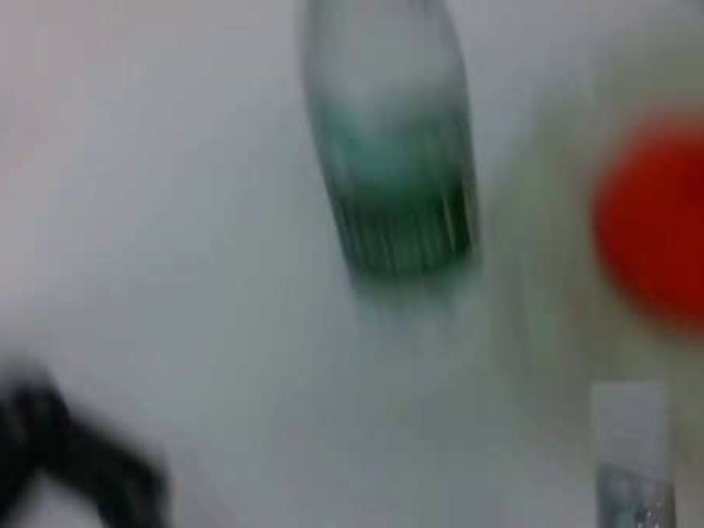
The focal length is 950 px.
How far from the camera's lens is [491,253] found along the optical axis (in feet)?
1.459

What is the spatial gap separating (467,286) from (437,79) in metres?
0.128

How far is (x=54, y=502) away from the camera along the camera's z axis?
0.392 metres

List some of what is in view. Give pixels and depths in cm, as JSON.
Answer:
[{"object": "bottle", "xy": [392, 129], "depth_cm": 33.7}]

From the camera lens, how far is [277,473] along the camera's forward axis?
383 mm

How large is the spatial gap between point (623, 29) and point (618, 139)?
154 millimetres

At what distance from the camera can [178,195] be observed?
1.677 ft

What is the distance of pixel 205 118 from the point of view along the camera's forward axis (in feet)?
1.816

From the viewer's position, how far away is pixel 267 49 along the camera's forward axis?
0.590 meters

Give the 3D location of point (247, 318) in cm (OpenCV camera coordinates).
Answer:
(-4.8, 2.5, 44.4)

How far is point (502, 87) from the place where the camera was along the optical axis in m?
0.528

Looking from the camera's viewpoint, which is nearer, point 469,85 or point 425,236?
point 425,236

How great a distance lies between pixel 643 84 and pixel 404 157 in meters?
0.139

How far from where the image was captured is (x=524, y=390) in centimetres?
38.9

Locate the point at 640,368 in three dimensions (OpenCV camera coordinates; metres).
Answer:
(0.116, 0.042, 0.375)

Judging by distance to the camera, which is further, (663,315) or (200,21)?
(200,21)

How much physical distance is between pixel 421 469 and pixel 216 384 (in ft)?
0.339

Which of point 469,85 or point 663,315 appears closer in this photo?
point 663,315
